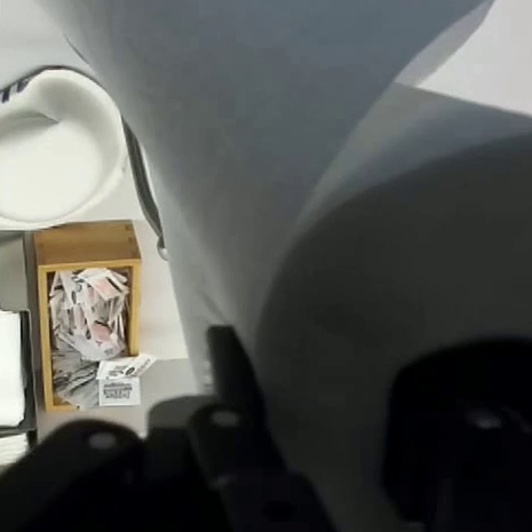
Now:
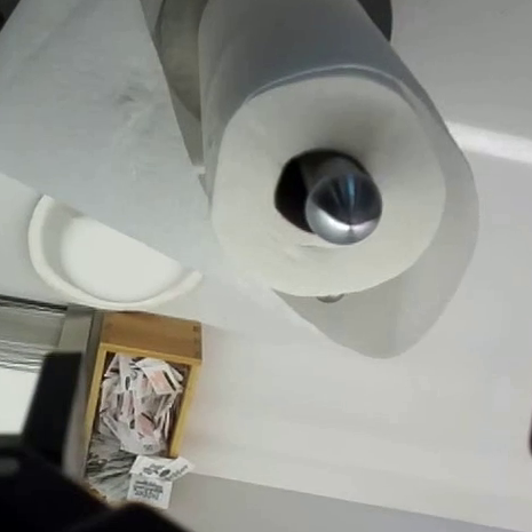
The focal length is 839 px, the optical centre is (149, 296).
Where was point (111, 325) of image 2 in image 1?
[44, 245]
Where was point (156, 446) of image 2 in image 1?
[115, 348]
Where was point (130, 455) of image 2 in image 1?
[93, 363]
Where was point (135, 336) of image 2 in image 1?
[70, 251]
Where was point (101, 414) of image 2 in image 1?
[55, 332]
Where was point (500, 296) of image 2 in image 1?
hidden
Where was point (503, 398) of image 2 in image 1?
hidden
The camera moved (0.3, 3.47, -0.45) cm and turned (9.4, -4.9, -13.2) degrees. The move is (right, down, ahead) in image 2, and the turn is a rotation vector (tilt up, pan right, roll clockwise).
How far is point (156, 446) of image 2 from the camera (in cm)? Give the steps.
Match in image 1: (115, 348)
Lens distortion: small
With the camera's turn undone = (115, 348) rotated by (-9.4, 4.9, 13.2) degrees = (159, 487)
Disparity in y = 487 - 446 = 41 px
Pixels from centre = 487 - 296 = 191 px
Depth = (focal length × move down - pixels from centre × move ahead) / disparity = (839 × 3.47 - 191 × (-0.45)) / 41 = (2911.33 - (-85.95)) / 41 = 2997.28 / 41 = 73.1 cm
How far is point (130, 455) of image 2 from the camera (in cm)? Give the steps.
Match in image 1: (93, 363)
Lens distortion: small
With the camera's turn undone = (93, 363) rotated by (-9.4, 4.9, 13.2) degrees = (134, 496)
Disparity in y = 496 - 455 = 41 px
Pixels from centre = 496 - 296 = 200 px
Depth = (focal length × move down - pixels from centre × move ahead) / disparity = (839 × 3.47 - 200 × (-0.45)) / 41 = (2911.33 - (-90)) / 41 = 3001.33 / 41 = 73.2 cm
